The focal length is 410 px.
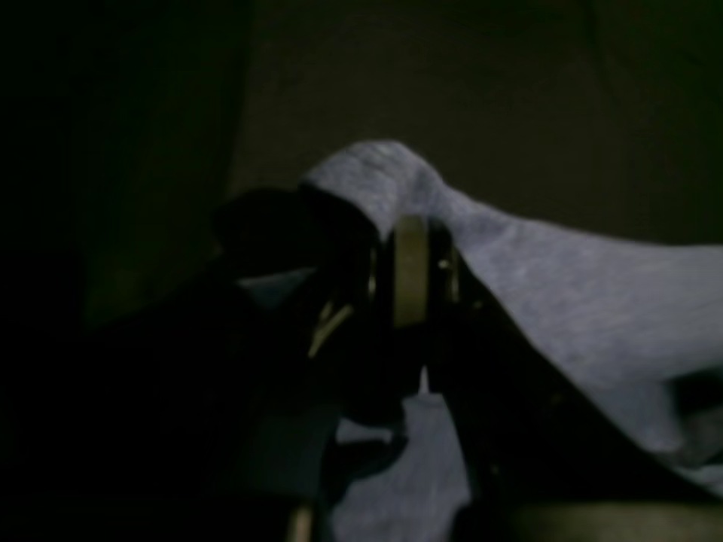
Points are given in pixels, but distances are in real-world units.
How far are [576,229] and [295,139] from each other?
0.508 ft

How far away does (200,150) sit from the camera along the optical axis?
0.549ft

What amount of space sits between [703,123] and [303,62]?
1.047 ft

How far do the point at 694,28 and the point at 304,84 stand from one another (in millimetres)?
402

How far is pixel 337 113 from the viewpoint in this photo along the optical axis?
19.3 centimetres

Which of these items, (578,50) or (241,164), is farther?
(578,50)

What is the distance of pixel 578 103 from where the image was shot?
25.4cm

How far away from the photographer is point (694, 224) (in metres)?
0.254

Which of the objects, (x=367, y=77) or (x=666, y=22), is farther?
(x=666, y=22)

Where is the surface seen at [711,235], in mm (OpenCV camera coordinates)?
(240, -25, 257)

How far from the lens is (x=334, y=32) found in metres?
0.209

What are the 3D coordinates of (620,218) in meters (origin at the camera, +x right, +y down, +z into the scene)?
(0.155, -0.031, 0.230)

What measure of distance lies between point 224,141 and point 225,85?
2.8 cm

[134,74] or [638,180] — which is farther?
[638,180]

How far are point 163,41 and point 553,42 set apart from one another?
0.785 ft

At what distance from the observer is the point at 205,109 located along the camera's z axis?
0.570 feet

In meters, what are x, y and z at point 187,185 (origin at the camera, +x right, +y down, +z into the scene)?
(-0.065, -0.032, 0.161)

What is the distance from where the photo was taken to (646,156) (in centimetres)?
25.9

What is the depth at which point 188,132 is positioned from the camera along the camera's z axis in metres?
0.169

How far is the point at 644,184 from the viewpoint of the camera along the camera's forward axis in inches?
9.79

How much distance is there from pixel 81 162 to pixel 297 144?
3.04 inches
